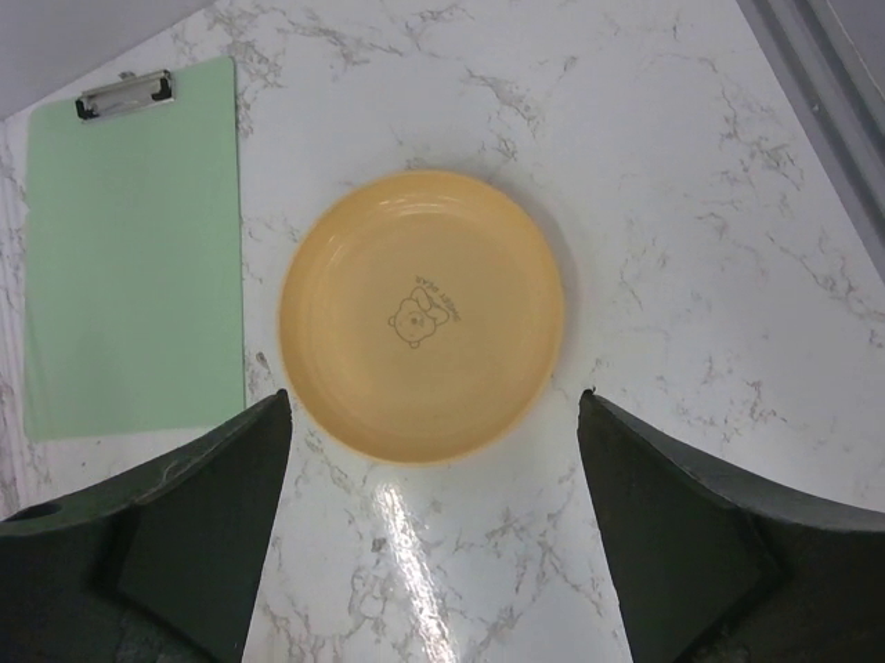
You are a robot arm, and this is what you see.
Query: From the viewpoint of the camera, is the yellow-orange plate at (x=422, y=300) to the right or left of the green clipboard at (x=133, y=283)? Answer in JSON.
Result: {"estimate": "right"}
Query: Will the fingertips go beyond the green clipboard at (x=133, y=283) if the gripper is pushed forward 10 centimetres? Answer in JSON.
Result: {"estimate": false}
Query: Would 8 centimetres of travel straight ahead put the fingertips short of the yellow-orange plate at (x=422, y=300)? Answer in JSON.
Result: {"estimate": true}
